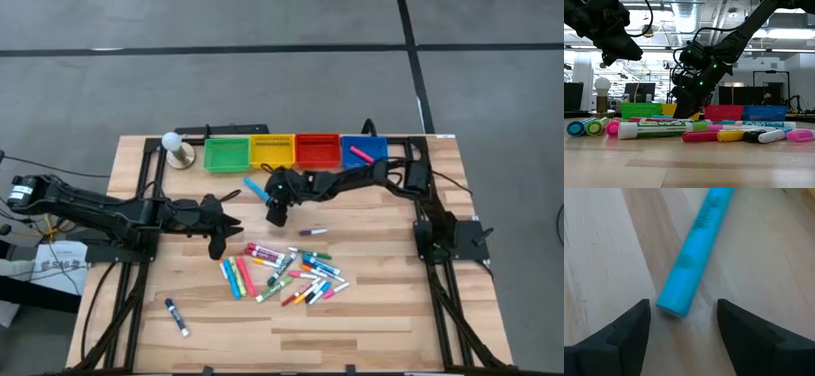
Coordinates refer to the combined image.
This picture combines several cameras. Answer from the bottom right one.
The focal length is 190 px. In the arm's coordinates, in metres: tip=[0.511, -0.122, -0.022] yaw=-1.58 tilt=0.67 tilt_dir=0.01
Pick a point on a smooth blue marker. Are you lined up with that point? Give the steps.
Smooth blue marker: at (699, 244)
Going straight down, the gripper lands at: (683, 305)
Gap right in the image ≈ 0.008 m
Gap up in the image ≈ 0.029 m
Image right, in the arm's axes = (cos(yaw), sin(yaw)) = (cos(-1.58), sin(-1.58)) = (-0.009, -1.000)
Image up, in the arm's axes = (-sin(yaw), cos(yaw)) = (1.000, -0.009)
Move = gap right × image right + gap up × image up = 0.008 × (-0.009, -1.000) + 0.029 × (1.000, -0.009) = (0.029, -0.008) m
New position = tip + move = (0.511, -0.122) + (0.029, -0.008) = (0.540, -0.130) m
Length of the move = √(0.029² + (-0.008)²) = 0.030 m
Lined up (within 0.02 m)? 0.030 ≥ 0.02, so no
